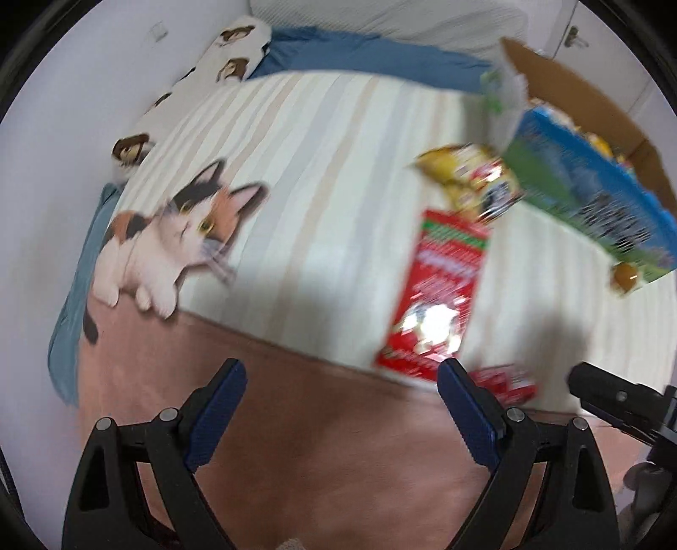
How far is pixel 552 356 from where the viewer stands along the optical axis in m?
0.17

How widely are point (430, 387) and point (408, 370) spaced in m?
0.02

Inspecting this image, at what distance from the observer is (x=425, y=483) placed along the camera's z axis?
160mm

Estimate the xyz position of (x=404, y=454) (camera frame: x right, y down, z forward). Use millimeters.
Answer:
(50, 130, 168)

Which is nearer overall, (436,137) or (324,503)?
(324,503)

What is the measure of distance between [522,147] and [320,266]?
211 mm

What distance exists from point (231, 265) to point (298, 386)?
0.11 m

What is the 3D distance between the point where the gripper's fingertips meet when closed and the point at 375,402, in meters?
0.07

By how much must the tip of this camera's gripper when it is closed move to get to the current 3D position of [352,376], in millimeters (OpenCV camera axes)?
(9, 30, 51)

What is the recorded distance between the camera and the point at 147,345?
0.20m

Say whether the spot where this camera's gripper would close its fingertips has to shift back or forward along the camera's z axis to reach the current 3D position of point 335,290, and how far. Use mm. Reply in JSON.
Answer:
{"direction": "forward", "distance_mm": 62}

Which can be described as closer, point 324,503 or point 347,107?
point 324,503

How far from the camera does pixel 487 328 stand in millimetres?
179

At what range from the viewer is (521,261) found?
0.19 meters

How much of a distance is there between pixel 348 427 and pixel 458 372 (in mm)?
118

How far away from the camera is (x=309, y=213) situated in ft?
0.67

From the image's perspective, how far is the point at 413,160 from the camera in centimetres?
21.6

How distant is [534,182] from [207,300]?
32.6cm

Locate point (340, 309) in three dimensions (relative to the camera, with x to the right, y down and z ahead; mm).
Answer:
(0, 16, 189)

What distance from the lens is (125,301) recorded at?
0.21 m

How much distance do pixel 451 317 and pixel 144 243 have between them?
0.29 metres

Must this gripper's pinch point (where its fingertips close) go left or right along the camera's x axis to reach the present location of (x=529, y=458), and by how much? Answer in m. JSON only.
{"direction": "right", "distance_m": 0.051}

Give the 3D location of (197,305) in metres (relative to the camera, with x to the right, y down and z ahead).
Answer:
(-0.120, 0.016, 0.197)

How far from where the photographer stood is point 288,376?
186 mm
